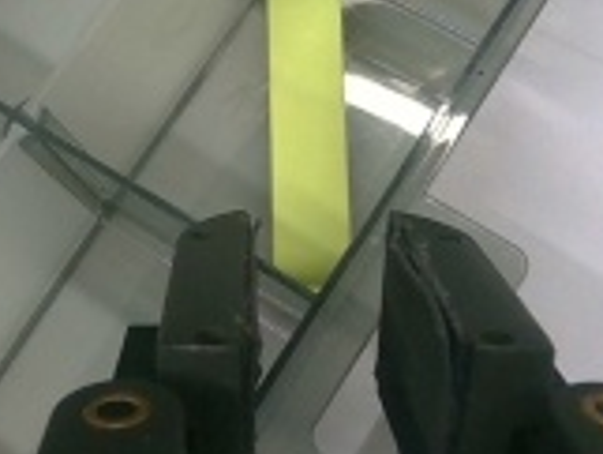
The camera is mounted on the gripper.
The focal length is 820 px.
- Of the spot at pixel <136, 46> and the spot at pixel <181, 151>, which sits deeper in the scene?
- The spot at pixel <181, 151>
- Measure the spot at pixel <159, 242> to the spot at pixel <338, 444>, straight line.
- 0.048 m
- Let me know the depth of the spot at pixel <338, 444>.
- 0.137 m
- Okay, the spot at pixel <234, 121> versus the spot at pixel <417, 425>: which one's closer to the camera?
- The spot at pixel <417, 425>
